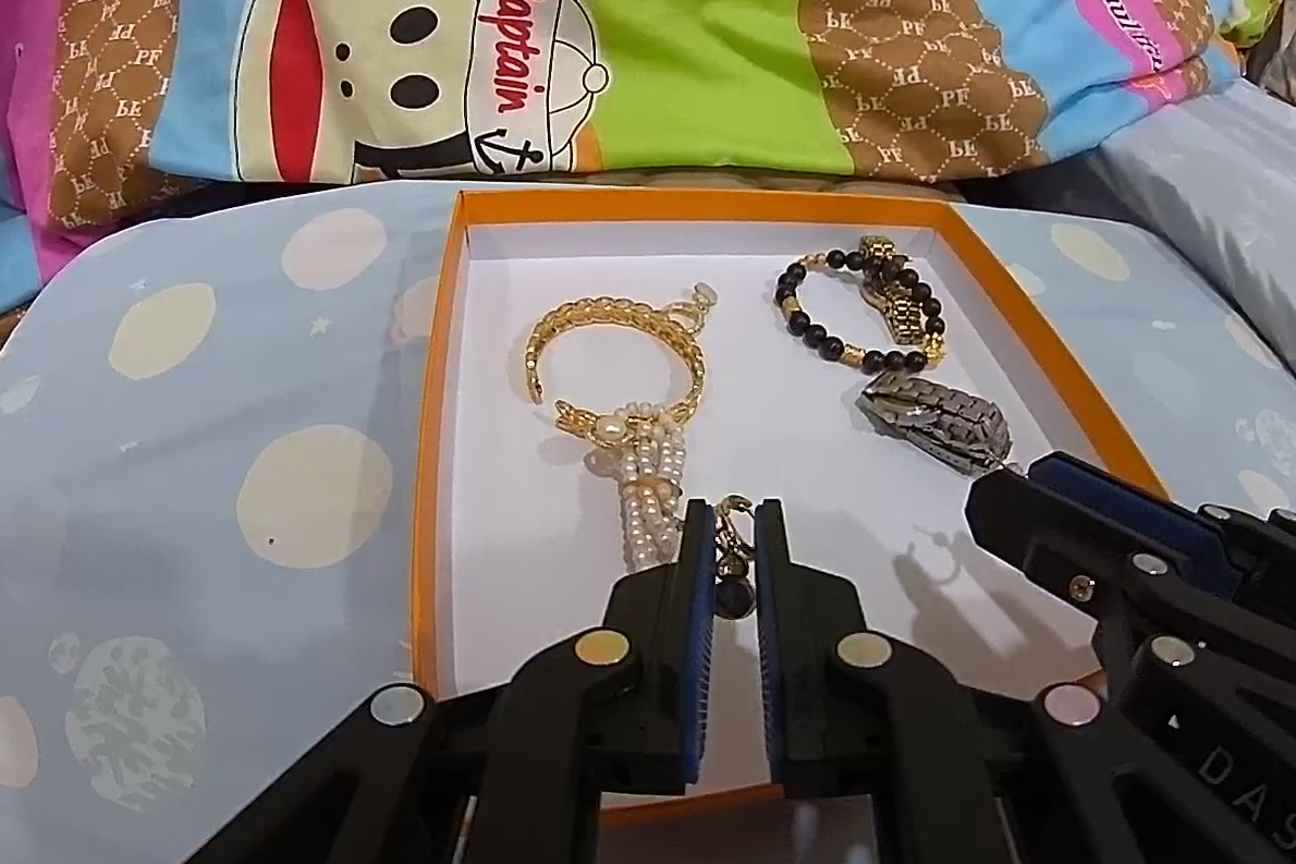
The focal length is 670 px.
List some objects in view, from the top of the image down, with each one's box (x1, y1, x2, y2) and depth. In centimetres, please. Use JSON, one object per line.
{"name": "white orange box", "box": [411, 186, 1163, 795], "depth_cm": 16.6}
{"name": "pearl bracelet", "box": [524, 283, 716, 571], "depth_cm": 18.9}

